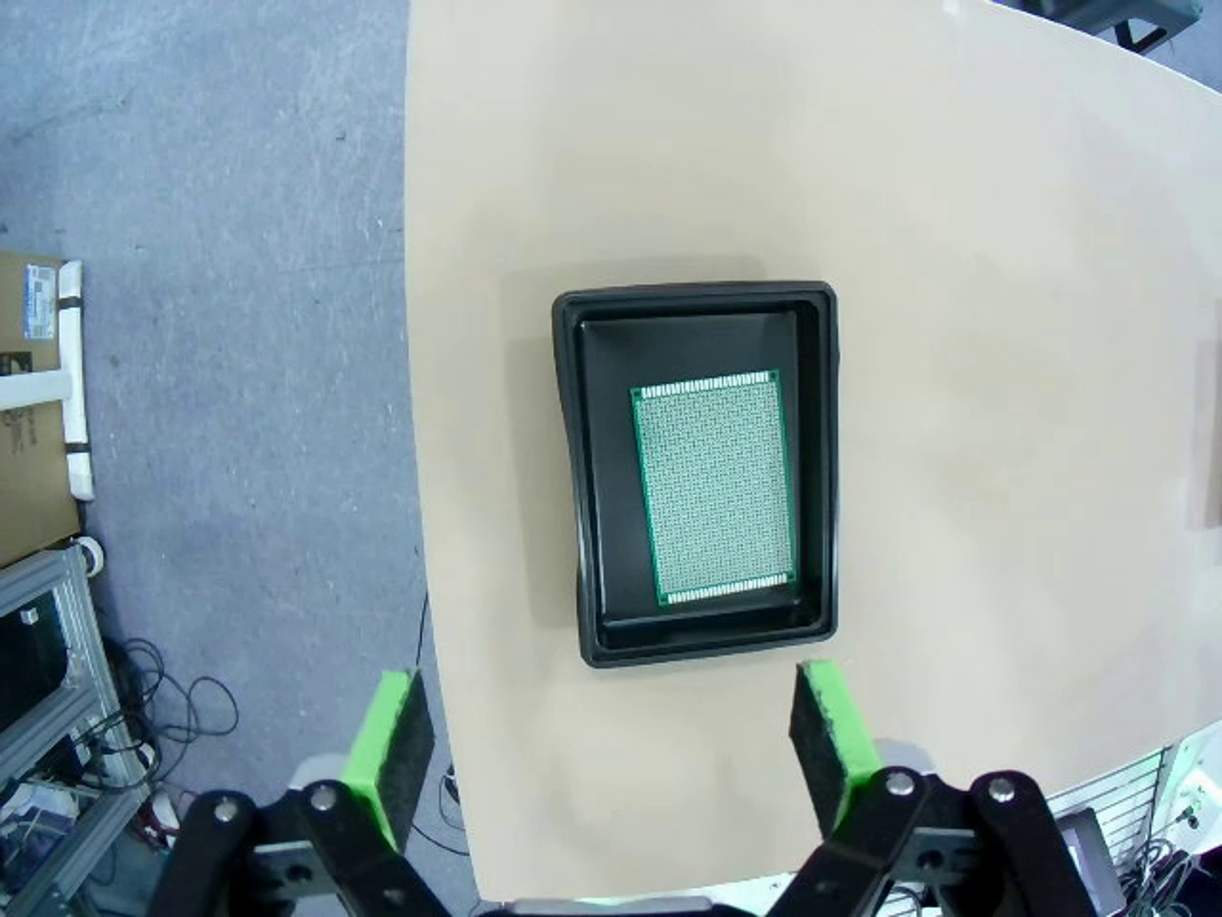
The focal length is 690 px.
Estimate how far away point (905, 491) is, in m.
0.378
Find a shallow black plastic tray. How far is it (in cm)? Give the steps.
Location: (621, 339)
Opposite edges: (692, 286), (720, 652)
Apparent size = √((720 - 692)² + (652 - 286)²) = 367 px
Physical size ≈ 18.7 cm
Distance = focal length × physical size / apparent size = 690 × 18.7 / 367 = 35.2 cm
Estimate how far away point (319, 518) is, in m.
1.210
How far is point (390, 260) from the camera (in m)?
1.140
